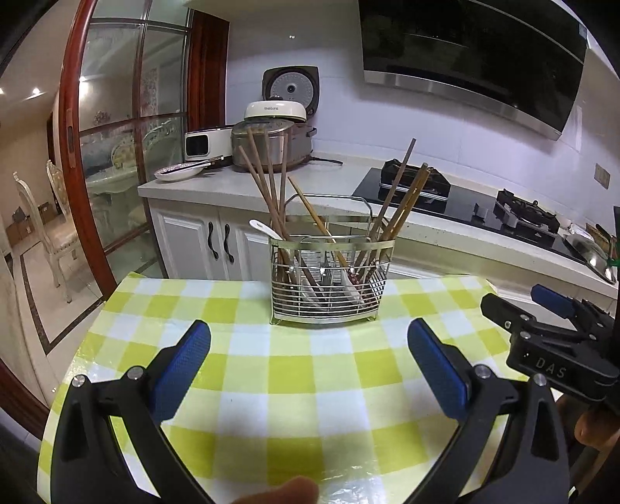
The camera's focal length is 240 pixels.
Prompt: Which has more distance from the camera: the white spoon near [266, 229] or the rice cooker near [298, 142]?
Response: the rice cooker

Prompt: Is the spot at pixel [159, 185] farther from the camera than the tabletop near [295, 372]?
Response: yes

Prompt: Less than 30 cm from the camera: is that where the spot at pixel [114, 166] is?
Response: no

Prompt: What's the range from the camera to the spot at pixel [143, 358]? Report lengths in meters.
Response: around 0.26 m

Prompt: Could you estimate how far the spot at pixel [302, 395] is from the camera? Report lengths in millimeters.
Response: around 247 mm

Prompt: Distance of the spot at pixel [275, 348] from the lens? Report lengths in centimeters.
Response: around 31 cm

